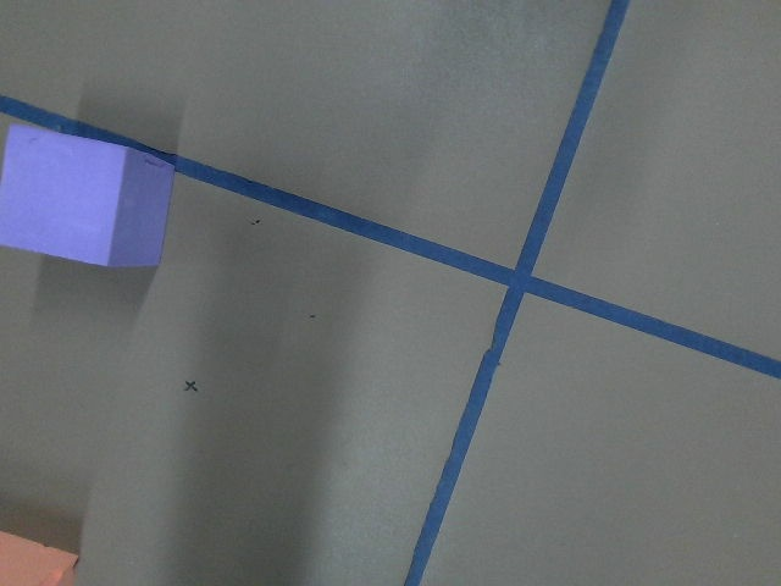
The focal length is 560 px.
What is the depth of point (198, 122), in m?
0.330
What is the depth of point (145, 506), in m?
0.344
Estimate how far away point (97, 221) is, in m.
0.275
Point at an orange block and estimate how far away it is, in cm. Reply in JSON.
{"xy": [28, 562], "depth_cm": 33.0}
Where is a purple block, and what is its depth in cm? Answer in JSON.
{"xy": [86, 200], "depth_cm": 27.5}
